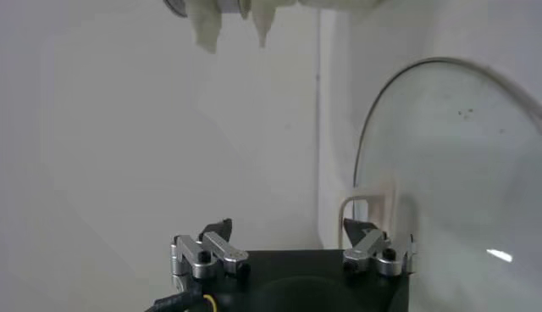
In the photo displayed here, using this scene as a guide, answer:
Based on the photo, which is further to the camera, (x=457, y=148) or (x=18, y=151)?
(x=18, y=151)

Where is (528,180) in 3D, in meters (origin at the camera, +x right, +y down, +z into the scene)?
(0.131, 0.010, 0.141)

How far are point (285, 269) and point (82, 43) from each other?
663 millimetres

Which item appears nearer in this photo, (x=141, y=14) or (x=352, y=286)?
(x=352, y=286)

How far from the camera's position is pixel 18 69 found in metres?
0.587

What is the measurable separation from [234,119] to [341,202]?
1.025 feet

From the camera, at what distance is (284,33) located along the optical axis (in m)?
0.610

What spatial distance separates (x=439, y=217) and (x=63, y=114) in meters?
0.723

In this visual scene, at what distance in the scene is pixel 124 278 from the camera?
0.705 meters

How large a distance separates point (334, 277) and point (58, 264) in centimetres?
80.2

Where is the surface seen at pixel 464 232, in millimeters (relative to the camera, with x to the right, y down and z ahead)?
(129, 48, 185)

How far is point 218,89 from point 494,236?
566mm

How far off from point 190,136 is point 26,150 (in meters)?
0.365

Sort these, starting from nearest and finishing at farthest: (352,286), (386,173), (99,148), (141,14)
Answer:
1. (352,286)
2. (386,173)
3. (141,14)
4. (99,148)

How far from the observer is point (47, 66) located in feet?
1.932

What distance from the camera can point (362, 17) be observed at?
1.159 ft

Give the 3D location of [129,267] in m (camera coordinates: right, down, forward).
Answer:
(-0.356, 0.269, 0.701)

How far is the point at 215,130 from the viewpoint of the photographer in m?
0.644

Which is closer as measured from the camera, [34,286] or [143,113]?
[143,113]

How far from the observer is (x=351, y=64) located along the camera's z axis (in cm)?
40.2

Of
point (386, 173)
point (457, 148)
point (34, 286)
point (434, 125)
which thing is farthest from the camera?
point (34, 286)

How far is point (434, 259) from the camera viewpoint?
0.218m

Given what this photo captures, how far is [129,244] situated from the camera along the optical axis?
0.689m
